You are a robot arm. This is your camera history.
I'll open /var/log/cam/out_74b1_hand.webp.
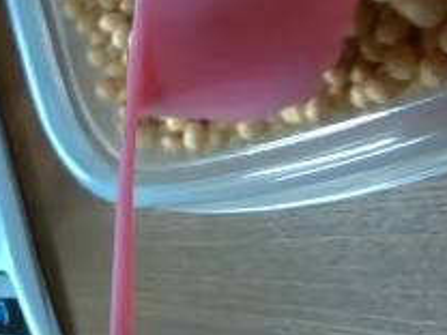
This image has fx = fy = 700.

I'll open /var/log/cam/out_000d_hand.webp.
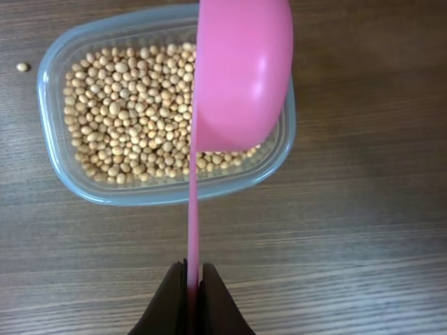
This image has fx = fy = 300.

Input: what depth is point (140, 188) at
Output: 200 mm
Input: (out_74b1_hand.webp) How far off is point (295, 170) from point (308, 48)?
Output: 29 mm
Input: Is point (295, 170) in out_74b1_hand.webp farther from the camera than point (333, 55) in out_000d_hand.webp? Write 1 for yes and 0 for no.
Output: 0
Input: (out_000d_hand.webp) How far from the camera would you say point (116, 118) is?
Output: 210 mm
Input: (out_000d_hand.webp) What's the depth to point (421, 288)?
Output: 300 mm
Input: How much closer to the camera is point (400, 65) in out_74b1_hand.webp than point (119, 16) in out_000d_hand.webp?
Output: 39 mm
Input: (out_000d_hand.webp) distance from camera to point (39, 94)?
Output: 176 mm
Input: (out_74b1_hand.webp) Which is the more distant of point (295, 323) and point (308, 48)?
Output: point (295, 323)
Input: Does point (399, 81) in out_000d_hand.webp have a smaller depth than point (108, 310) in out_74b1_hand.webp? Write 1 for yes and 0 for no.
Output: 1
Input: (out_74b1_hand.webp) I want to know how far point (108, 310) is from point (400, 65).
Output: 225 mm
